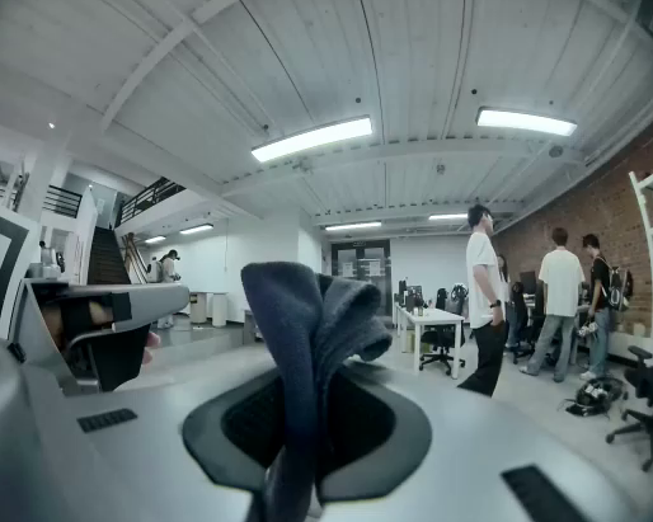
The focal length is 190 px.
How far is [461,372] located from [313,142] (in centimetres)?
320.1

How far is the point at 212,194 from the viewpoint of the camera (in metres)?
2.760

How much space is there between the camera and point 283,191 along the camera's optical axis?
3321 millimetres

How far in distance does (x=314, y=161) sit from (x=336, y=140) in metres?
0.851

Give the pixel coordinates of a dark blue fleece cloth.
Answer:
(309, 327)

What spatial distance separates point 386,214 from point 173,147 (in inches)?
157.74

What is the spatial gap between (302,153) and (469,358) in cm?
389.9

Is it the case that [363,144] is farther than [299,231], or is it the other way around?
[299,231]

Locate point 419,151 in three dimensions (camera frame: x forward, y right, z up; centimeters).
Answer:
(200.0, 112.4, 129.5)

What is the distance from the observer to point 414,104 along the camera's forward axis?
153.9 centimetres

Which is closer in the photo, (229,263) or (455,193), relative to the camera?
(455,193)

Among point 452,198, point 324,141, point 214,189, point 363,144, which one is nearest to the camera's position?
point 324,141

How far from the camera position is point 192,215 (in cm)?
393.5

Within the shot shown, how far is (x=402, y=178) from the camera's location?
2.950 m

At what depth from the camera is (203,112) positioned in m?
1.474

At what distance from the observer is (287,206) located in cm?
392.5

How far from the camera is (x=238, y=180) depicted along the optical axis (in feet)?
9.128

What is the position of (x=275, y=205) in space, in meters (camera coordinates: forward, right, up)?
(3.838, -1.072, 1.186)
